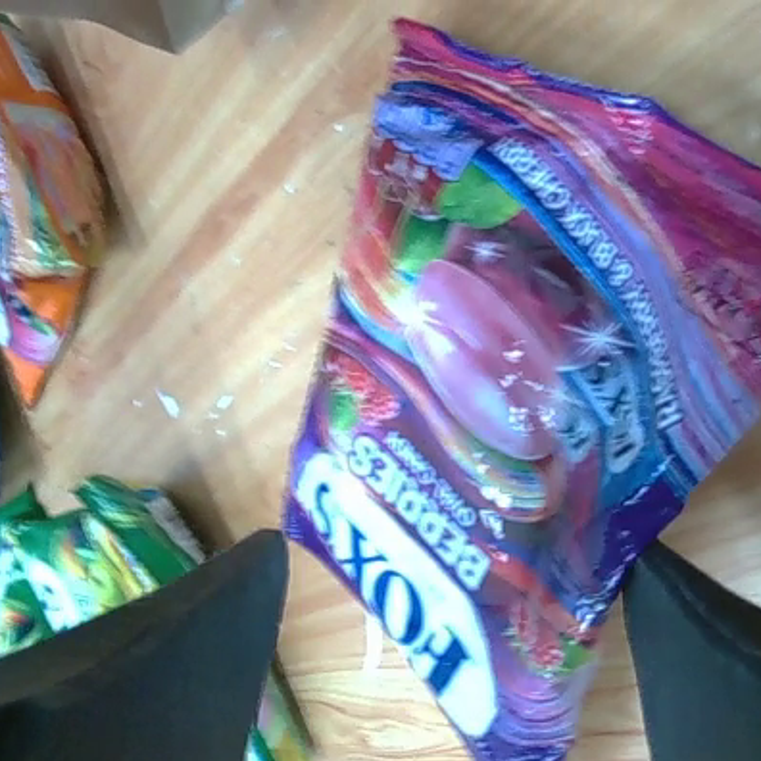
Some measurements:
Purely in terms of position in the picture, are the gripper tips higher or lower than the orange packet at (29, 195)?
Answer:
lower
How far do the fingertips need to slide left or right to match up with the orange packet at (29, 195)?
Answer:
171 mm to the left
